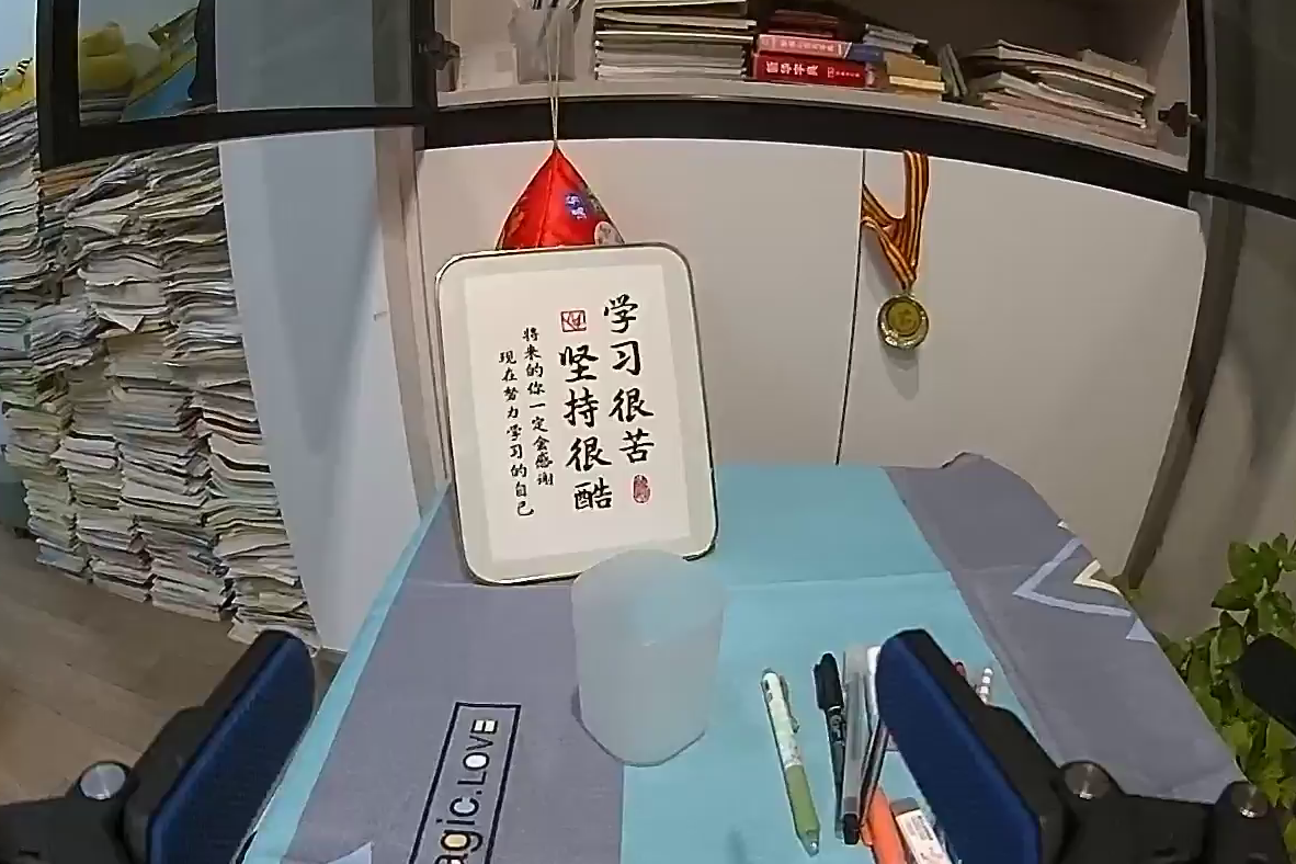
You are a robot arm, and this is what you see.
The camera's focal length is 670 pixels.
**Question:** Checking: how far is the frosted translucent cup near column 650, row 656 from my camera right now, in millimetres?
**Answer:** 297 millimetres or so.

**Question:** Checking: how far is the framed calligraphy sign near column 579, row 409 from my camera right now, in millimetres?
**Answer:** 482 millimetres or so.

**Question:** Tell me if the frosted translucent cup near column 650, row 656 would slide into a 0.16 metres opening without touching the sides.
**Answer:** yes

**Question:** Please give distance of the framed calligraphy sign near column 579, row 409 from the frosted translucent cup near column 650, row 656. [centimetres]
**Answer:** Looks like 22.5 centimetres.

